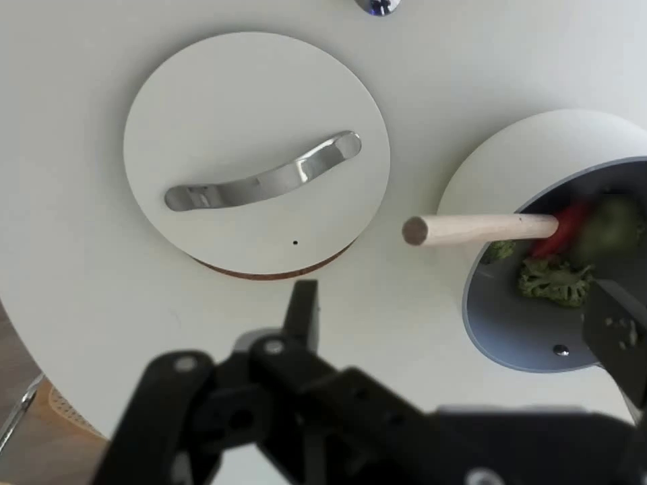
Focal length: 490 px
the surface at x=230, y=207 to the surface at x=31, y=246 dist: 0.189 m.
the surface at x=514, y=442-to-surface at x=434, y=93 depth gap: 0.297 m.
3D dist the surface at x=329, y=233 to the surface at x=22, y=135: 0.245 m.
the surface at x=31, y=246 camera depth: 0.442 m.
